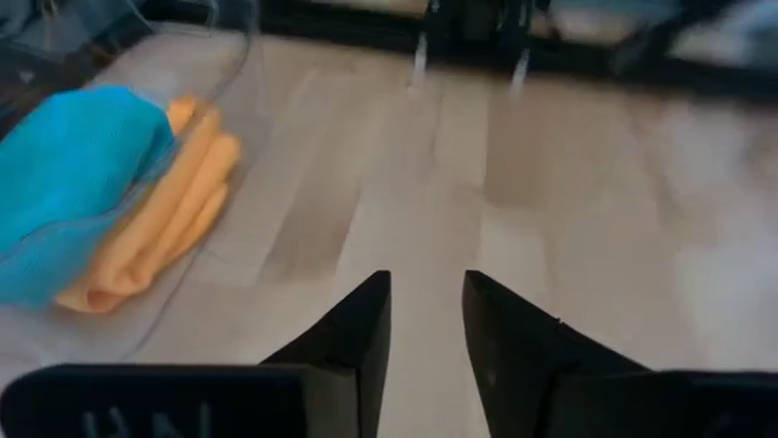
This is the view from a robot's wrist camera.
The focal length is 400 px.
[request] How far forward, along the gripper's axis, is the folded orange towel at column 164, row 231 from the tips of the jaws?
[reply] ~131 millimeters
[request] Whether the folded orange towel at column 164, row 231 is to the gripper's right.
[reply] no
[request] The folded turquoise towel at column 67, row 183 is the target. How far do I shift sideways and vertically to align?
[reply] 192 millimeters to the left; 2 millimeters up
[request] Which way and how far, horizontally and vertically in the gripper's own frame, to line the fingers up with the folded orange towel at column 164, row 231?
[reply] 153 millimeters to the left; 34 millimeters down
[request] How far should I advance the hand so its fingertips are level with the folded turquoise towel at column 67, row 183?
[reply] ~115 millimeters
